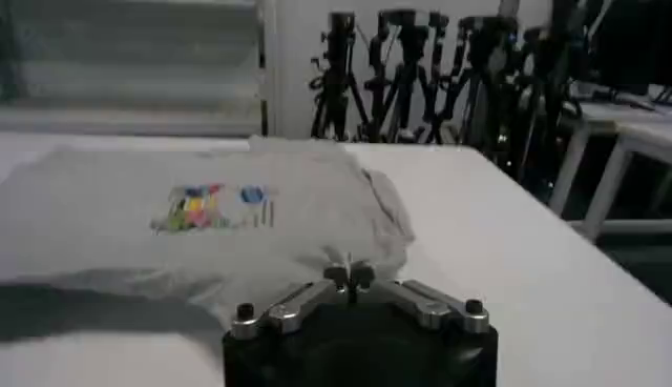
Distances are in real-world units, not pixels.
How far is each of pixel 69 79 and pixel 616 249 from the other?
2381 mm

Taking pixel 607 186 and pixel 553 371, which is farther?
pixel 607 186

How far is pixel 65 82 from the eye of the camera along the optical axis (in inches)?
52.19

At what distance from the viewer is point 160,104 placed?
1.395 m

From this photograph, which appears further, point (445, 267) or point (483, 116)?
point (483, 116)

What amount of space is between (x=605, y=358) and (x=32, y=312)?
1.725ft

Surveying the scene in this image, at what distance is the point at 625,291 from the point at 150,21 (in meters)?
1.551

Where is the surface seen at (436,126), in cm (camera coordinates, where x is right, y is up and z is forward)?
(39.2, 30.0, 142.0)

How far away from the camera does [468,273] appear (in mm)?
413

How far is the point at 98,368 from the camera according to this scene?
273 mm

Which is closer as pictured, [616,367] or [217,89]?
[616,367]

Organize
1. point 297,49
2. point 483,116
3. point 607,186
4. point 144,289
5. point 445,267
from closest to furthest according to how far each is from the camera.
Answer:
1. point 144,289
2. point 445,267
3. point 607,186
4. point 483,116
5. point 297,49

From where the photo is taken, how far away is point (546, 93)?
4.344 feet

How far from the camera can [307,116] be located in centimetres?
160.7

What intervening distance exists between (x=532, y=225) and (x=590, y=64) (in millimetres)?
1296

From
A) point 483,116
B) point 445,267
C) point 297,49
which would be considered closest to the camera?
point 445,267

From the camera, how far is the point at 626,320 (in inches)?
13.82

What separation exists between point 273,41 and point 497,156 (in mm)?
1022

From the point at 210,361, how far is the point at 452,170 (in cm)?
60.5

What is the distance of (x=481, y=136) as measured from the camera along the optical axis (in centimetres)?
132.8

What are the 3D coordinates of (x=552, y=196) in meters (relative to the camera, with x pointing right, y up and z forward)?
(0.861, 0.017, 1.399)

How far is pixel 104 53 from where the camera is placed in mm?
1299

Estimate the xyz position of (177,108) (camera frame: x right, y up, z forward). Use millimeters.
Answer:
(-659, 371, 1406)
